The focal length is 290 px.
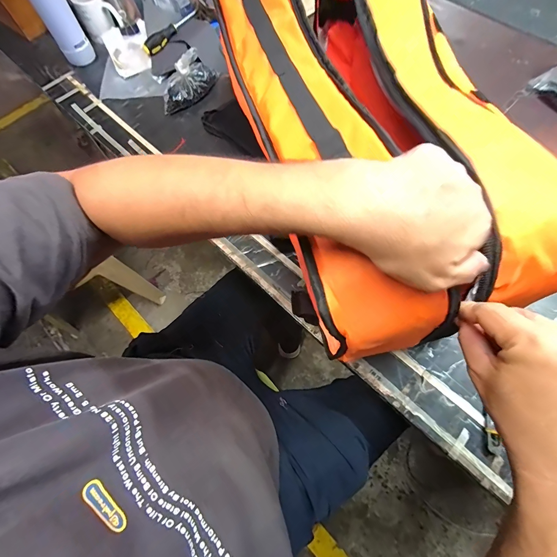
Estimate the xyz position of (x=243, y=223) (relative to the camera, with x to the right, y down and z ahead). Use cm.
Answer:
(-2.5, -3.9, 20.7)

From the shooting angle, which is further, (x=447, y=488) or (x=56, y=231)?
(x=447, y=488)

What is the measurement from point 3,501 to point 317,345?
1158 millimetres

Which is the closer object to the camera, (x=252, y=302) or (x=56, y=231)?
(x=56, y=231)

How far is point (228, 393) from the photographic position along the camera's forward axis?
385 millimetres

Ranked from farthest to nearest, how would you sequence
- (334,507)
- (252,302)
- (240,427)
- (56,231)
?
(252,302) → (334,507) → (240,427) → (56,231)

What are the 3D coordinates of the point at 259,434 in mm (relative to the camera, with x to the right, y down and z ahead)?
(-25, 200, 370)

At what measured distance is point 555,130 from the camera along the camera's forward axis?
665 mm

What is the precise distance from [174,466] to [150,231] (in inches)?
7.99

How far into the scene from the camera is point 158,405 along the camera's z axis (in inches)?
10.74

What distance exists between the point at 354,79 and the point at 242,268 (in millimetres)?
595

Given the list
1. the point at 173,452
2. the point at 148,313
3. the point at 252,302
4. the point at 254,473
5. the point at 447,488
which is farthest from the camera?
the point at 148,313

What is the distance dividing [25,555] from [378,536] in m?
1.22

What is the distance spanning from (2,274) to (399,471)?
1325 mm

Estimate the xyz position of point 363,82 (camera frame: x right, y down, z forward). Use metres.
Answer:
(0.222, -0.513, 0.759)

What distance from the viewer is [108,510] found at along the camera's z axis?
0.19m

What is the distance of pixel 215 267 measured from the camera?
4.646ft

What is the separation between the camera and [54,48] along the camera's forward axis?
879 mm

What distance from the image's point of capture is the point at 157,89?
76.0cm

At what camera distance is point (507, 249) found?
252mm

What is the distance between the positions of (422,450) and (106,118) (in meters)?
1.54

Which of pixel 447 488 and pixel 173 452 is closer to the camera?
pixel 173 452

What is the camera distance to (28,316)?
0.21m
